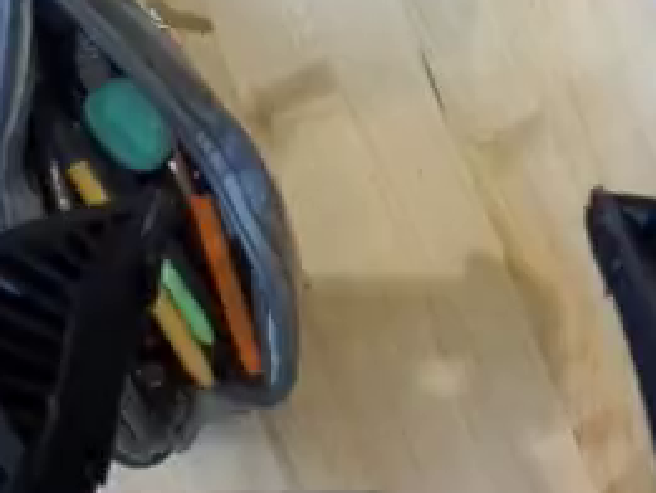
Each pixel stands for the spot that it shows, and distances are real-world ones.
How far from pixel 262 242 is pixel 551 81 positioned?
0.628 feet

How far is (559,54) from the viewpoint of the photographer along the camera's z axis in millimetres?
454

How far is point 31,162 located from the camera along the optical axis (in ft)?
1.239

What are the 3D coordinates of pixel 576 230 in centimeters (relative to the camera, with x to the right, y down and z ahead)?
(12.4, -0.8, 45.4)

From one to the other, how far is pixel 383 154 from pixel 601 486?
0.640 ft

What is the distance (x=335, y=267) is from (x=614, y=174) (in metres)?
0.149

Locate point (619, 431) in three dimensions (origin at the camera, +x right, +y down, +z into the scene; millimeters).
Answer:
(144, 91, 458)

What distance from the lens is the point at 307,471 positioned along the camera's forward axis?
44.3cm

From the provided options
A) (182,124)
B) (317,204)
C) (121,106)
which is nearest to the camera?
(182,124)

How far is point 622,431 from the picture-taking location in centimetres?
45.8

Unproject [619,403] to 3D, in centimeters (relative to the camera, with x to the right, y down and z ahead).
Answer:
(14.5, 7.8, 45.8)

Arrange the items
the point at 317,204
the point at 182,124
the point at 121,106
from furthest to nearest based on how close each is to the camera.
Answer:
the point at 317,204, the point at 121,106, the point at 182,124

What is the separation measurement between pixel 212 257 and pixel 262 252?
0.058 m

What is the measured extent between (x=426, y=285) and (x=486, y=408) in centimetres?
6.6

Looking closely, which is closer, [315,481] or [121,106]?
[121,106]

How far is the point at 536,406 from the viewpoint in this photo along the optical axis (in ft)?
1.489

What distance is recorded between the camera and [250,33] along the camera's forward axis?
439 millimetres

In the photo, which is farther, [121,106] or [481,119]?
[481,119]

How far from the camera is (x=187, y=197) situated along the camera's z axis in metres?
0.400

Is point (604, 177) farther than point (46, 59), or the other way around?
point (604, 177)

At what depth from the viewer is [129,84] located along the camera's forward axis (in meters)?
0.390

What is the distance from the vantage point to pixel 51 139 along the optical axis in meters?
0.382
